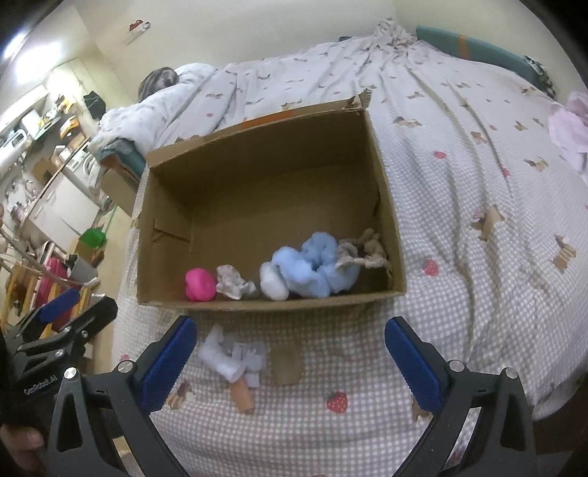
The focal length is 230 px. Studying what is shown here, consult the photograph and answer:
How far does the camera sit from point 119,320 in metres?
0.317

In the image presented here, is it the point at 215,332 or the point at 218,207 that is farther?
the point at 218,207

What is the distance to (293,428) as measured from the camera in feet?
0.548

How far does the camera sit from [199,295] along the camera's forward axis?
270 mm

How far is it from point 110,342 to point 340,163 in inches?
58.79

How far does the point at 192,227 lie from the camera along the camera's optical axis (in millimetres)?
343

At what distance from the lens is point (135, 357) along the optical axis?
0.867 ft

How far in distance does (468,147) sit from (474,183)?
10.0 cm

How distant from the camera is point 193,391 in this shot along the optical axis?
0.220 metres

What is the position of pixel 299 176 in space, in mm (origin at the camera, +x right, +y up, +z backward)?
(8, 87, -312)

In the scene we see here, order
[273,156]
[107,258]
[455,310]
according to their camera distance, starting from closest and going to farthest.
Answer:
[455,310] → [273,156] → [107,258]

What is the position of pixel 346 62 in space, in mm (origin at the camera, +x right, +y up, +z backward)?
(251, 859, -833)

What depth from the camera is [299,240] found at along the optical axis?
289 mm

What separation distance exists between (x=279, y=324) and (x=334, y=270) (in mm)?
84

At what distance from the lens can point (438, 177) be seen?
0.286 metres

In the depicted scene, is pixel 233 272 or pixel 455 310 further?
pixel 233 272

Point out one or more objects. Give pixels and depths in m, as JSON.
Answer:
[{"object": "bed", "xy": [459, 228], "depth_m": 0.240}, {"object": "cardboard box", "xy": [386, 205], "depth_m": 0.188}, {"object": "white cloth", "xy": [235, 358], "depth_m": 0.226}]

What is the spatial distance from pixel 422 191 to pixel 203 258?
33.9 cm
